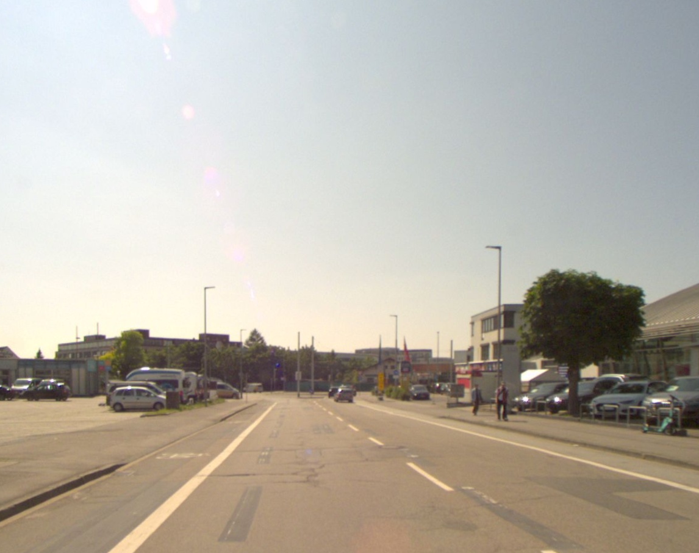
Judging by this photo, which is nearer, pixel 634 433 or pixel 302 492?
pixel 302 492

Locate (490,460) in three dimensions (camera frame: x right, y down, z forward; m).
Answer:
(3.07, 4.09, 12.10)

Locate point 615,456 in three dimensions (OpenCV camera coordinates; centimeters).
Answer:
(666, 463, 1425)

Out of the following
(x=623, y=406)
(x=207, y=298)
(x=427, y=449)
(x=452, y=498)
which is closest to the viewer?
(x=452, y=498)

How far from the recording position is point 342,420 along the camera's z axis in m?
24.5

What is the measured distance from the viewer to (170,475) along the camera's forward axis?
10334 mm

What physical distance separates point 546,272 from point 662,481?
49.0ft

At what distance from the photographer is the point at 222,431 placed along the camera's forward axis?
832 inches

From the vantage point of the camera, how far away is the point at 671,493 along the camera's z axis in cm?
890

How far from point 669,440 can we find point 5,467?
17180mm

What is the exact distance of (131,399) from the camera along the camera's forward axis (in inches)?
1341

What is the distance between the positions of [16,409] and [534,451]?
36.4 meters

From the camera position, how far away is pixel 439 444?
1514cm

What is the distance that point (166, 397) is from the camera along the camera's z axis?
34576mm

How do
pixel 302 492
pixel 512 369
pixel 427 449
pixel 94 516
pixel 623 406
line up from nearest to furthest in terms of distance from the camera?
pixel 94 516
pixel 302 492
pixel 427 449
pixel 623 406
pixel 512 369

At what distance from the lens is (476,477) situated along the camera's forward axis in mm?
9923

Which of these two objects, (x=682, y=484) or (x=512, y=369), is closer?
(x=682, y=484)

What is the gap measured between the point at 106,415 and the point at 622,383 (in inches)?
1048

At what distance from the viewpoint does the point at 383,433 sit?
61.2ft

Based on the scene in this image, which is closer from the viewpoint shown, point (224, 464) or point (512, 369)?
point (224, 464)

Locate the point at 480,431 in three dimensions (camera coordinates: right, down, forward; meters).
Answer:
(4.68, 5.71, 20.11)

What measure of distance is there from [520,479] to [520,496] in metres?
1.53

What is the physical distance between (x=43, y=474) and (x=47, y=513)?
286 cm
